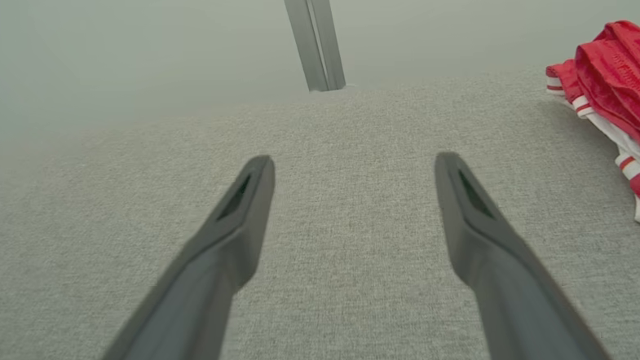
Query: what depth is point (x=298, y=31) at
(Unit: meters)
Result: 0.700 m.
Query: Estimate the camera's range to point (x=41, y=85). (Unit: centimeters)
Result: Somewhere near 85.8 cm.
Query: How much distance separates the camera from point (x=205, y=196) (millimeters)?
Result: 322 mm from the camera.
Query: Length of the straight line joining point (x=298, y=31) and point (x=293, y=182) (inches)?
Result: Best guess: 18.7 in.
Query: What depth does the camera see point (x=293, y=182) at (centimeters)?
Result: Somewhere near 30.9 cm.
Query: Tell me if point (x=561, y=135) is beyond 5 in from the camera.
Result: yes
